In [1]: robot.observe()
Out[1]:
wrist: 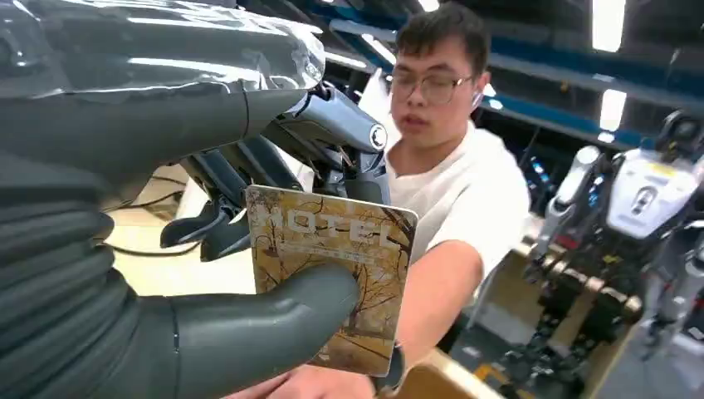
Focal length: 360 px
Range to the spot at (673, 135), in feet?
approx. 5.1 feet
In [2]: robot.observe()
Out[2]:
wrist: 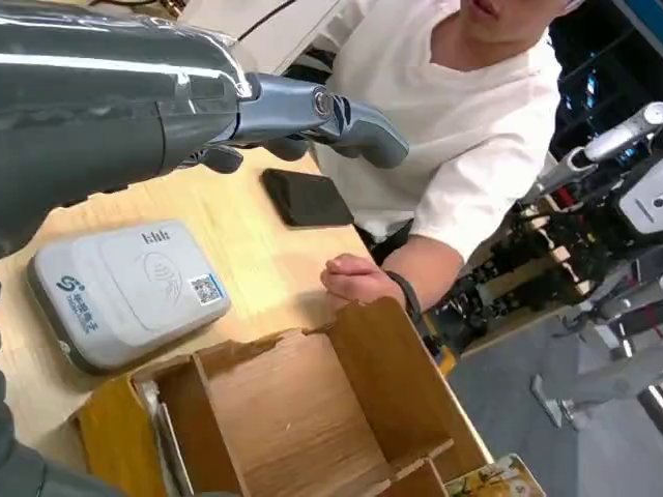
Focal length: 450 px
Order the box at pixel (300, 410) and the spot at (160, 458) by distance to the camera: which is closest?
the spot at (160, 458)
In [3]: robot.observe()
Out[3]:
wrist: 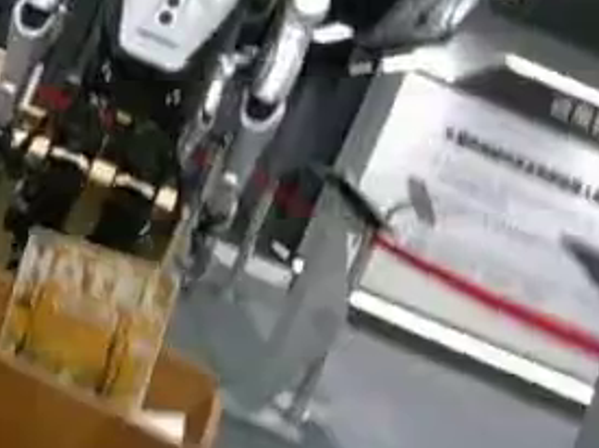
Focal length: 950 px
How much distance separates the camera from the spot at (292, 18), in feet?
approx. 7.1 feet
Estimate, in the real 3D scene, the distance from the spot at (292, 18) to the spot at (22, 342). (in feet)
approx. 6.3 feet
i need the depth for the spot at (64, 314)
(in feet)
approx. 1.0 feet
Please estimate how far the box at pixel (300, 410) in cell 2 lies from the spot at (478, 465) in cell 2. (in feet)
approx. 0.4 feet
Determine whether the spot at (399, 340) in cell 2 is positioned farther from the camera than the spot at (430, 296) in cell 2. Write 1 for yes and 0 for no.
0
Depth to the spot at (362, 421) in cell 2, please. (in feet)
approx. 1.0 feet
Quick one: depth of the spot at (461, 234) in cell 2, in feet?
approx. 2.3 feet
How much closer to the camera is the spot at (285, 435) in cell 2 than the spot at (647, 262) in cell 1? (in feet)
4.4 feet
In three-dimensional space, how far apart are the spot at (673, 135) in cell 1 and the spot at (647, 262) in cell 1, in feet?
approx. 1.9 feet
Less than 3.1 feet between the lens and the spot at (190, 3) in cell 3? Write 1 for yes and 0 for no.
0
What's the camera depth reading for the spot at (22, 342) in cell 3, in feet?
approx. 1.0 feet
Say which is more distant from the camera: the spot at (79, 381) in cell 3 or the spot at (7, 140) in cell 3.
the spot at (7, 140) in cell 3
